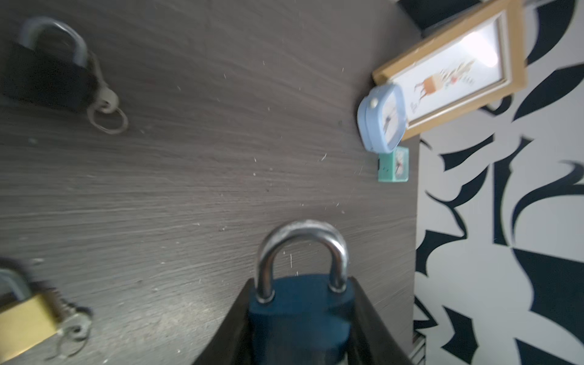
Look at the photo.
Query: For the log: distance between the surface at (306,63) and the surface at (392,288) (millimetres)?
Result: 431
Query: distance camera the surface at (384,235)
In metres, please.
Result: 0.399
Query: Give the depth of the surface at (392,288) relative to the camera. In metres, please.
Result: 0.424
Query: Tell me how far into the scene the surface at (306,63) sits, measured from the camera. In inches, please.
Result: 10.4
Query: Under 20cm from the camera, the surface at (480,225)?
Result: no
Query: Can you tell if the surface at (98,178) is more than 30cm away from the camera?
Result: no
